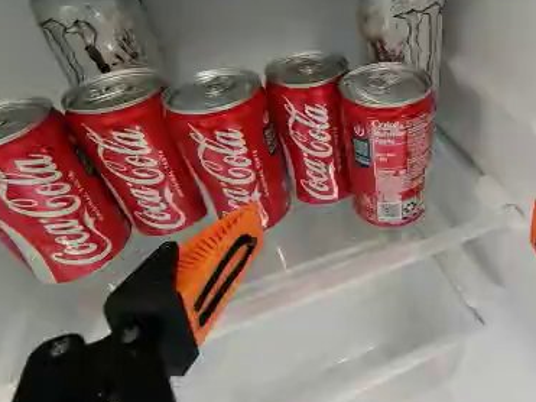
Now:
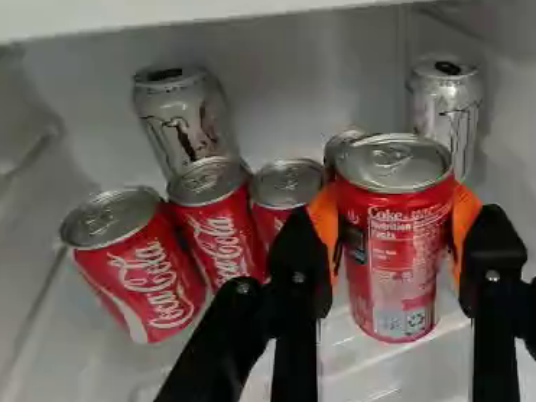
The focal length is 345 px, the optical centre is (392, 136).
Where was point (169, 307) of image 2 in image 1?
[76, 239]
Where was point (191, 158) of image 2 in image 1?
[102, 71]
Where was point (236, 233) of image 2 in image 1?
[152, 153]
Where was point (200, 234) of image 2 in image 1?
[104, 152]
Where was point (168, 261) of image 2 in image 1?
[66, 181]
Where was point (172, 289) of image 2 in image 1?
[77, 218]
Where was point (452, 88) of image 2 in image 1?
out of view
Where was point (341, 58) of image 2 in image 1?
out of view
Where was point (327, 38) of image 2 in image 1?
out of view
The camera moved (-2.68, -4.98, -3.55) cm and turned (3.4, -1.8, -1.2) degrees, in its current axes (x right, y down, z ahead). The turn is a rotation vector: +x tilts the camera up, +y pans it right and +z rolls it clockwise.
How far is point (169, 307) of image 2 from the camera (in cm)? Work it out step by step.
Match in image 1: (76, 239)
Lens distortion: too large to triangulate
Depth ≈ 23.6 cm
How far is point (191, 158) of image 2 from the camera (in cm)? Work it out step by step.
Match in image 1: (102, 71)
Lens distortion: small
Without the rotation = (102, 71) rotated by (-3.4, 1.8, 1.2) degrees = (124, 88)
Shift in y = 88 - 158 = -70 px
Pixels from centre = 88 - 136 = -48 px
Depth = (focal length · move down - pixels from centre · move ahead) / shift = (345 · (-4.98) - (-48) · (-3.55)) / (-70) = (-1718.1 - 170.4) / (-70) = -1888.5 / (-70) = 27.0 cm
